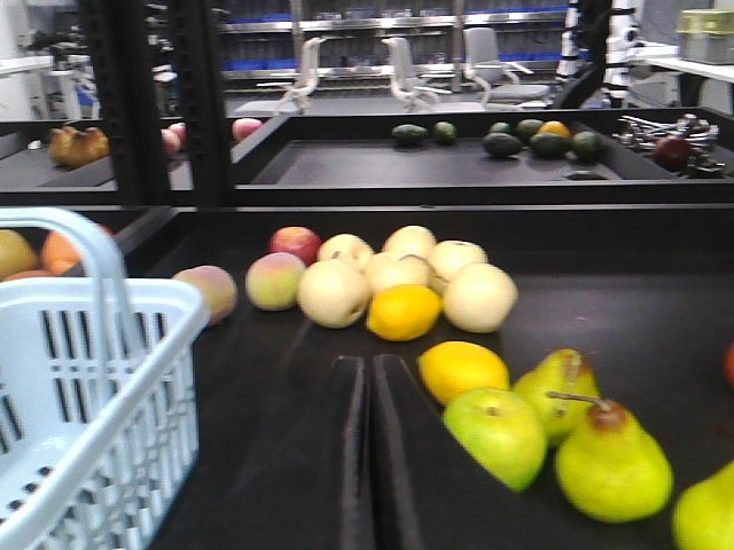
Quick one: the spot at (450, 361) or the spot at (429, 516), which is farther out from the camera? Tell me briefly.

Farther: the spot at (450, 361)

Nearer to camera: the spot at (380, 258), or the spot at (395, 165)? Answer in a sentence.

That's the spot at (380, 258).

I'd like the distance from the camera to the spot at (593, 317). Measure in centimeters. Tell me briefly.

Close to 70.0 cm.

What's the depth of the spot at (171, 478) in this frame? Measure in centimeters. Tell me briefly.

Depth: 43.1 cm.

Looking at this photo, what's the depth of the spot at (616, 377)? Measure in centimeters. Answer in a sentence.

That's 58.6 cm.

